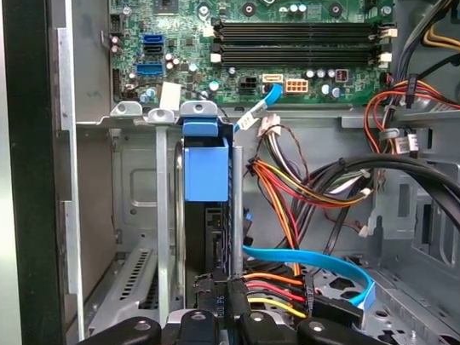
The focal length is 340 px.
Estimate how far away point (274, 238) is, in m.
0.325
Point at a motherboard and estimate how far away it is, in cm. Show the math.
Location: (219, 27)
Edges: (108, 30), (395, 30)
Size in pixels = 395 - 108 = 287 px
Actual size ~ 24.2 cm
Depth = focal length * actual size / size in pixels = 340 * 24.2 / 287 = 28.7 cm
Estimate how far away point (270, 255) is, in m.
0.218
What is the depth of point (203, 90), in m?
0.300
